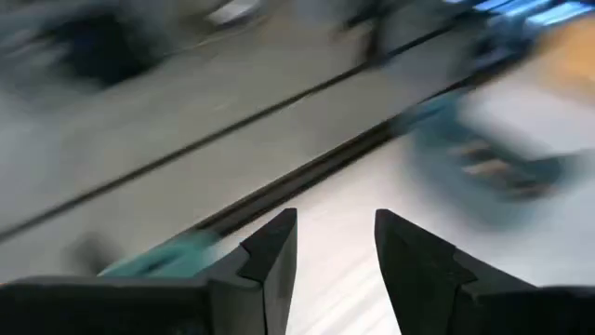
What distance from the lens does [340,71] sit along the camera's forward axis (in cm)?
215.4

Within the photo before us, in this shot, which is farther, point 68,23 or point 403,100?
point 68,23

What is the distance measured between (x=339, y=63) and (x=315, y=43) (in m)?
0.411

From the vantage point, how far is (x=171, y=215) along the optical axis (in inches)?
55.08

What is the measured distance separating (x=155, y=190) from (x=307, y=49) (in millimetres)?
1606

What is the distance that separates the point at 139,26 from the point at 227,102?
1.076m

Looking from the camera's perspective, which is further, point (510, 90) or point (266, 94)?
point (266, 94)

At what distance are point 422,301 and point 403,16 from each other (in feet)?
10.289

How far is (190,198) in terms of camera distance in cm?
146.1

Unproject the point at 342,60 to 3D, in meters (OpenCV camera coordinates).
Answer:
(0.318, -0.820, 2.247)

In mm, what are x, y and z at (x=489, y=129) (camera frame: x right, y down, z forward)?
(249, -54, 392)

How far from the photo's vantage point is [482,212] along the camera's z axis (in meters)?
0.276

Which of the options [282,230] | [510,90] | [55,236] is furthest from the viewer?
[55,236]

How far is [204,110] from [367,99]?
1.055 metres

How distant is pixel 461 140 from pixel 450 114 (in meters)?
0.036

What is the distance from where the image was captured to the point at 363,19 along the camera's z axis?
8.675 ft

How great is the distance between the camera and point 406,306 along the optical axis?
7.8 centimetres

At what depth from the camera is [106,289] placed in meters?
0.036

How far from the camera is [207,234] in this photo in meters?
0.308

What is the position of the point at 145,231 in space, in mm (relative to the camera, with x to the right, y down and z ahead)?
(-695, 272, 1348)

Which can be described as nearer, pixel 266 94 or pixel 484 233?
pixel 484 233

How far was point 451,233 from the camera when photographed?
293 millimetres

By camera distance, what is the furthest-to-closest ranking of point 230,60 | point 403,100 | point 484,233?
point 230,60 > point 403,100 > point 484,233
